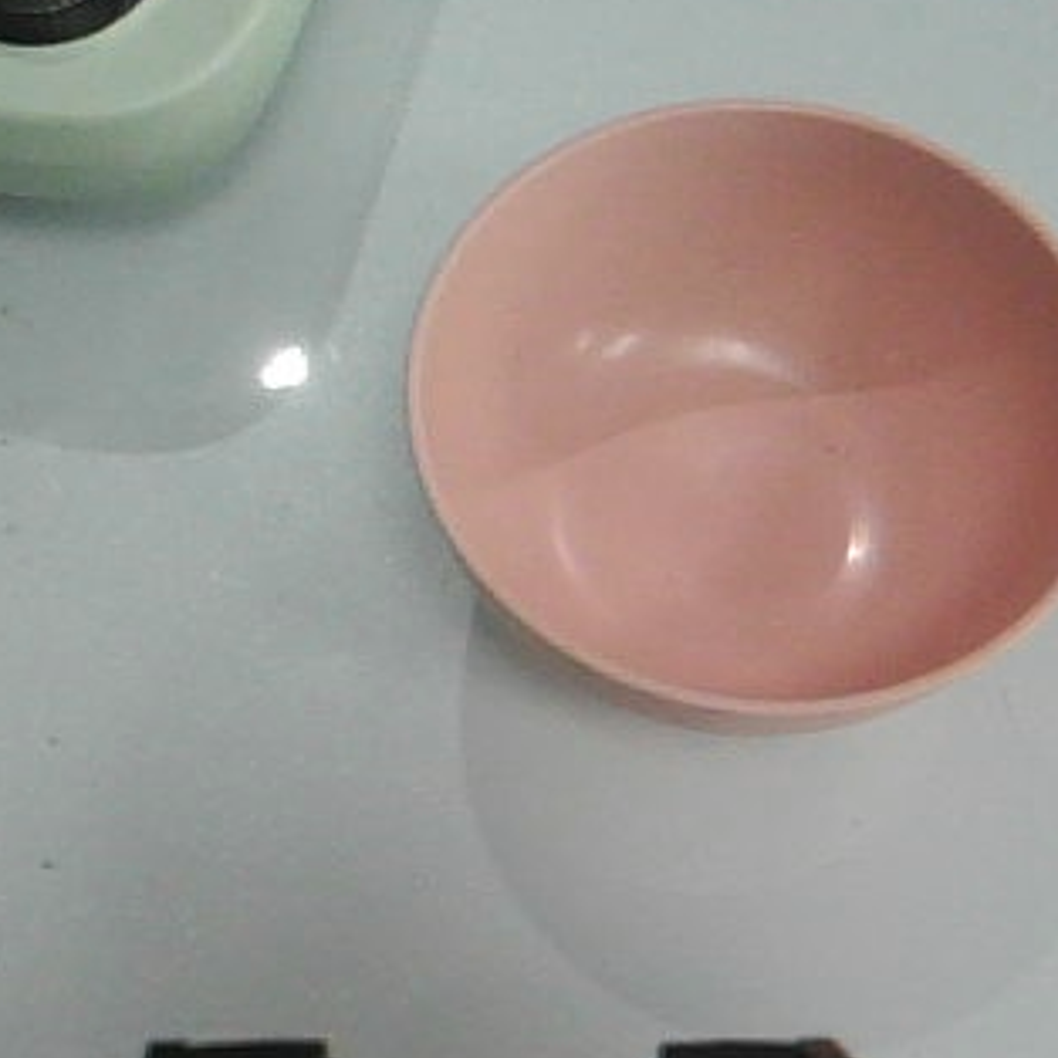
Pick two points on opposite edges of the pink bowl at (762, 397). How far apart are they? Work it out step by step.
Actual span ≈ 13.2 cm
Opposite edges: (473, 216), (1050, 600)
Span in pixels = sqrt((1050 - 473)^2 + (600 - 216)^2) = 693 px
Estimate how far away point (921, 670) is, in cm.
30.3
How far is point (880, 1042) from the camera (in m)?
0.328
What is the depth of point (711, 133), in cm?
34.3
